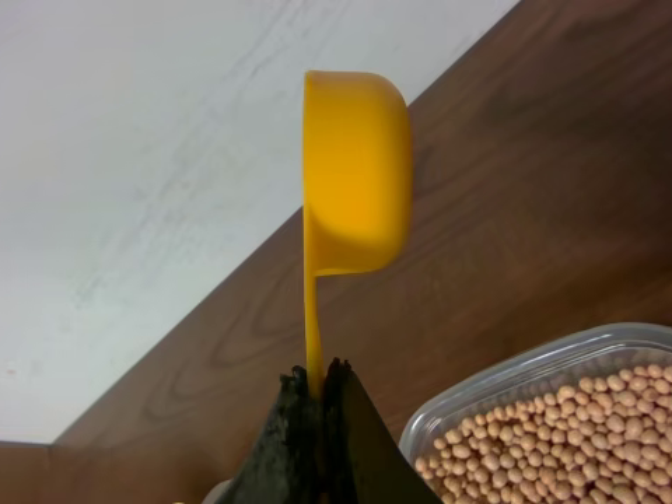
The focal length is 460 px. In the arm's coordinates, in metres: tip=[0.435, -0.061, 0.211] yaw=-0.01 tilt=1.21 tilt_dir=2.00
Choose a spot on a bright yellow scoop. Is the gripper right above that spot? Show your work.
Bright yellow scoop: at (357, 132)
Spot straight below the gripper: (617, 487)
Error right in the image ~ 0.021 m, ignoring height (the point only appears left of the landing spot because of the viewpoint)
Error up in the image ~ 0.065 m
Image right, in the arm's axes = (cos(yaw), sin(yaw)) = (cos(-0.01), sin(-0.01)) = (1.000, -0.010)
Image up, in the arm's axes = (-sin(yaw), cos(yaw)) = (0.010, 1.000)
Move = error right * image right + error up * image up = 0.021 * (1.000, -0.010) + 0.065 * (0.010, 1.000) = (0.022, 0.065) m
New position = tip + move = (0.435, -0.061) + (0.022, 0.065) = (0.457, 0.004) m
Distance to move = sqrt(0.022**2 + 0.065**2) = 0.069 m
Lined up (within 0.02 m)? 0.069 >= 0.02, so no
